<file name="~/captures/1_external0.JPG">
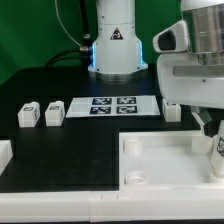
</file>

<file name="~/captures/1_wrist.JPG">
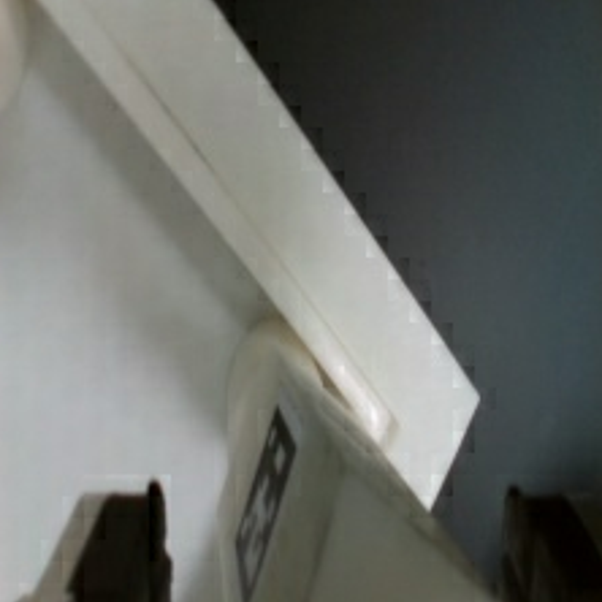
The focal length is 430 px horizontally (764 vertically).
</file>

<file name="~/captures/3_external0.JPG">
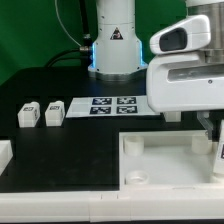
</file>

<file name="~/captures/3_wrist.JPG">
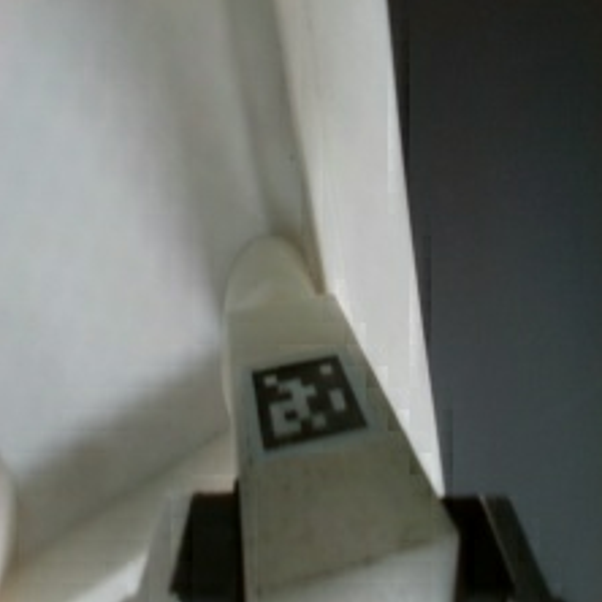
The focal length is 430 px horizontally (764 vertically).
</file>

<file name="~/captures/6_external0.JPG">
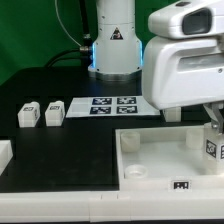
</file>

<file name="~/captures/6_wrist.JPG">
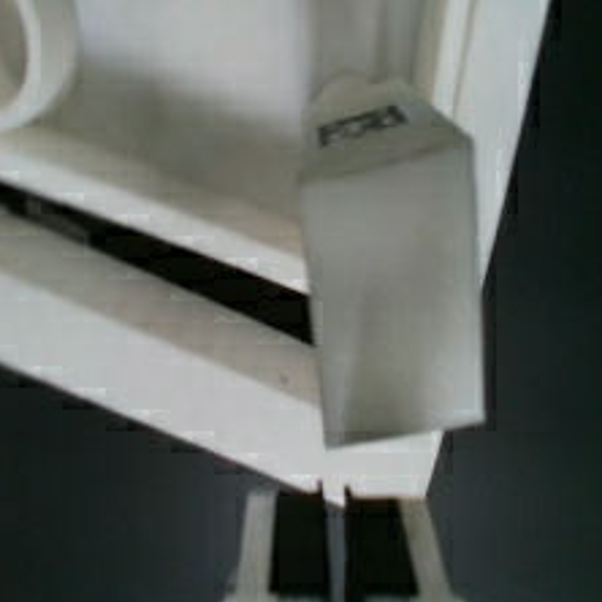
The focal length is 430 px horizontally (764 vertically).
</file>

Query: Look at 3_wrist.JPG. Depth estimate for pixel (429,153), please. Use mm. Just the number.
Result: 152
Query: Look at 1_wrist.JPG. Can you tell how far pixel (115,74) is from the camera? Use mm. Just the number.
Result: 109
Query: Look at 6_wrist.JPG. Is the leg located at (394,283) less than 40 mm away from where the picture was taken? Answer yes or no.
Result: no
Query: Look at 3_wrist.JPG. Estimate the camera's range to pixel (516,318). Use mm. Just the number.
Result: 171
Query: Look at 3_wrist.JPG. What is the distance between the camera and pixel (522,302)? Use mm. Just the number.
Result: 170
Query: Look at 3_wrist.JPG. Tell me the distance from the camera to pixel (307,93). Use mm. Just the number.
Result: 113
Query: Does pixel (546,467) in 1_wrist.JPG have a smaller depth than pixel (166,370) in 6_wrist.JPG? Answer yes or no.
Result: no
